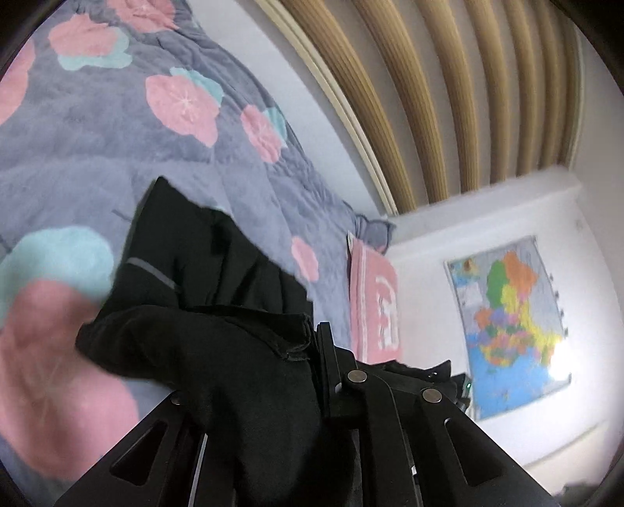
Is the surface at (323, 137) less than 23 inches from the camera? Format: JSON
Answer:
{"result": false}
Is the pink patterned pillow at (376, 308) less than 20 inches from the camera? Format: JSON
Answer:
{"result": false}
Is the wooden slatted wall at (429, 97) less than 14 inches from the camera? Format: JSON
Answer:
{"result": false}
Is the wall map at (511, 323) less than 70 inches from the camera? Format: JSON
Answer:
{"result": true}
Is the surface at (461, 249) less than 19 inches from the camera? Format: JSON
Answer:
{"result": false}
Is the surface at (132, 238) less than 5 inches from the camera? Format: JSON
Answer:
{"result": false}
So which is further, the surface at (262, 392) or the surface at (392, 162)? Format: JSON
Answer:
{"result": "surface at (392, 162)"}
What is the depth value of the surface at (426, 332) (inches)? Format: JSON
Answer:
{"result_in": 44.0}
